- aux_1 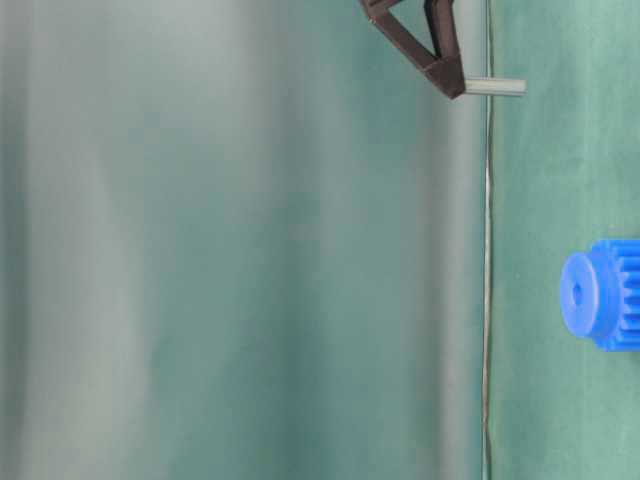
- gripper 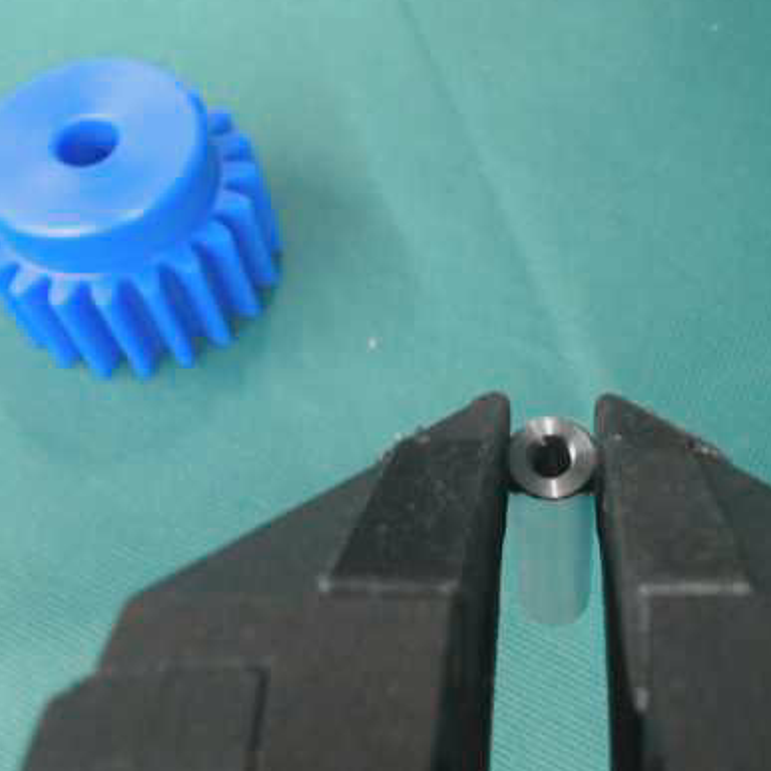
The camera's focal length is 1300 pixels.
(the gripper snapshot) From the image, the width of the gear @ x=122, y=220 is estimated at 0.063 meters.
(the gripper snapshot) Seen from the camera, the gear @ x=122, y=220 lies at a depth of 0.262 meters.
